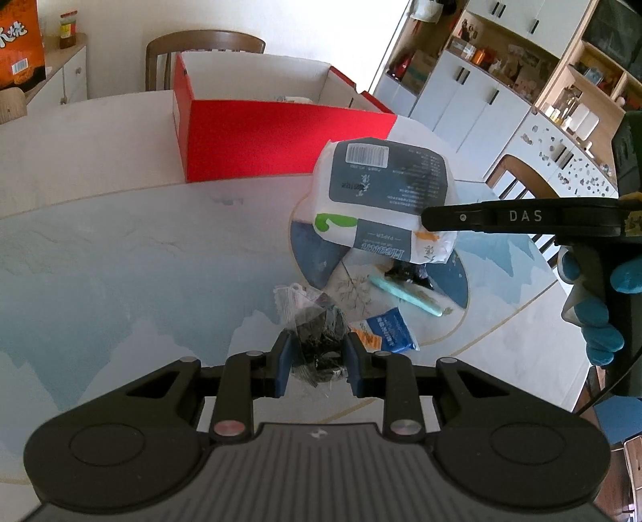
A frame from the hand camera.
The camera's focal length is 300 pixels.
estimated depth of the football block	Not visible
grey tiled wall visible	No
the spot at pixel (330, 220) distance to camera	21.9 cm
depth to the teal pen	31.5 cm
